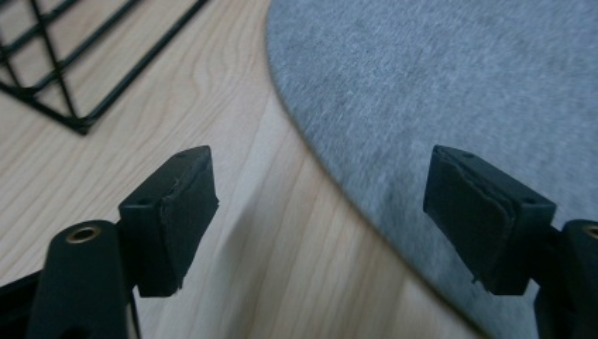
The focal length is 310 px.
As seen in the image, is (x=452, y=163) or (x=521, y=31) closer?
(x=452, y=163)

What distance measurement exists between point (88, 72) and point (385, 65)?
0.14 metres

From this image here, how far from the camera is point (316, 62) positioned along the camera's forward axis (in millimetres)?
145

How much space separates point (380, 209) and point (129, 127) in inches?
4.37

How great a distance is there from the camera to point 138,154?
0.417 ft

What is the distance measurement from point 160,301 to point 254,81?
98 millimetres

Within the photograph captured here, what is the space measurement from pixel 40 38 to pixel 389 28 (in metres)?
0.17

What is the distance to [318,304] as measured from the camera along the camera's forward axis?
10.4 centimetres

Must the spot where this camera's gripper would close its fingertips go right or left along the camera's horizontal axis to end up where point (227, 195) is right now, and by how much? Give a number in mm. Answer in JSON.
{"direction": "left", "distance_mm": 38}

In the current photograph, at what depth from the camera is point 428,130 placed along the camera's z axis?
5.14 inches

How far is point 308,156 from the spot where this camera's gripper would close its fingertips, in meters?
0.02

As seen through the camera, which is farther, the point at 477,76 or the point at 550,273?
the point at 477,76

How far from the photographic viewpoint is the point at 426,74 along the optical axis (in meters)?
0.14

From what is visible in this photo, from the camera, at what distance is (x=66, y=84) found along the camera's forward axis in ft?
0.45

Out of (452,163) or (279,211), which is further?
(279,211)

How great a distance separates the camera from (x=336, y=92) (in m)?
0.14

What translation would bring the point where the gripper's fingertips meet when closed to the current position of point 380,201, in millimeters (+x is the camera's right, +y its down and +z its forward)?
(21, 10, 7)

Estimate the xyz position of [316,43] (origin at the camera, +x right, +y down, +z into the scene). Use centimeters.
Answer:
(0.9, -6.2, 15.0)

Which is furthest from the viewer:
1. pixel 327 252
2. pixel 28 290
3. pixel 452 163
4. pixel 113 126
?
pixel 113 126

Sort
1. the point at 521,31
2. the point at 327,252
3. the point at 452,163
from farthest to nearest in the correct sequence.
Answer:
the point at 521,31, the point at 327,252, the point at 452,163

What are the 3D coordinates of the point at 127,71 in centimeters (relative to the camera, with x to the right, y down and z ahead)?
(-8.1, -4.7, 14.4)

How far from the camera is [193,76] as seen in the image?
14.3cm

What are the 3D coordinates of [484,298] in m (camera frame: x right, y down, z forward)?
(0.064, 0.044, 0.104)

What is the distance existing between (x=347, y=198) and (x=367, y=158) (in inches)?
0.75

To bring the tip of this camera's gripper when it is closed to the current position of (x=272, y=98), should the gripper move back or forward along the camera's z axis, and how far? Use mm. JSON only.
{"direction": "forward", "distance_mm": 26}

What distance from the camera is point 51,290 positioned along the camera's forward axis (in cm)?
5.1

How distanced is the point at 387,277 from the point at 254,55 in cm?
11.4
